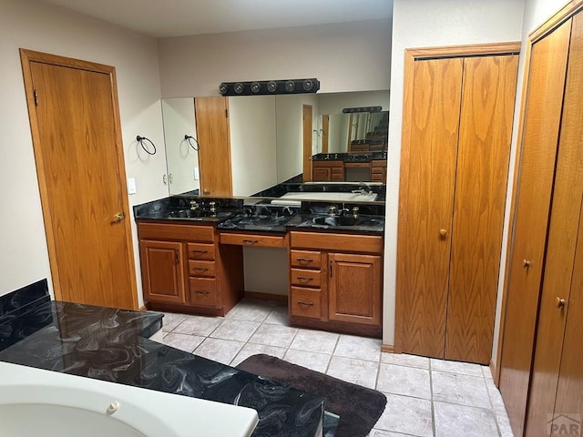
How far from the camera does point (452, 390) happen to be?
2.41 meters

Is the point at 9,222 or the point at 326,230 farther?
the point at 326,230

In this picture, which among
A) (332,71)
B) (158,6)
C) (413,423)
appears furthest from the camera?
(332,71)

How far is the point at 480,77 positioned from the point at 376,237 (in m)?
1.21

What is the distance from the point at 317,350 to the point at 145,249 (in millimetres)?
1708

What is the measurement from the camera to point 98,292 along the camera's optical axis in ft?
9.80

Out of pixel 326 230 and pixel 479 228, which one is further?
pixel 326 230

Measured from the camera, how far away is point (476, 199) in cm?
245

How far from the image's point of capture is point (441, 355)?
108 inches

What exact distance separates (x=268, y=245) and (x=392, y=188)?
1120 millimetres

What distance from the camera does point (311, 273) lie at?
3057mm

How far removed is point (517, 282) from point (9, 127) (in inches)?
116

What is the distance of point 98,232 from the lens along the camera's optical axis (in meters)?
2.97

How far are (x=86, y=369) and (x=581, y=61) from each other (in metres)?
2.12

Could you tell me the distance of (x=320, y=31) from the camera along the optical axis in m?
3.15

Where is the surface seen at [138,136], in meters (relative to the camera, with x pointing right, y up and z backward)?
(-1.30, 0.70, -3.35)

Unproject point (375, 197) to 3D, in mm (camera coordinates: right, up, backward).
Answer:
(716, 182, -3328)

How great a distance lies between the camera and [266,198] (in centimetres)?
363

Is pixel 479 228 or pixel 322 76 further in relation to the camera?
pixel 322 76

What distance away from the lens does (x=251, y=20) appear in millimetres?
2988

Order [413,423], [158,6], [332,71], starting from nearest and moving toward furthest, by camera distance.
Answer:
1. [413,423]
2. [158,6]
3. [332,71]

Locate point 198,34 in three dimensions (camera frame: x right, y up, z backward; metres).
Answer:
(-0.81, 1.60, -3.39)

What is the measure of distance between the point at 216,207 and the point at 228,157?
49 centimetres
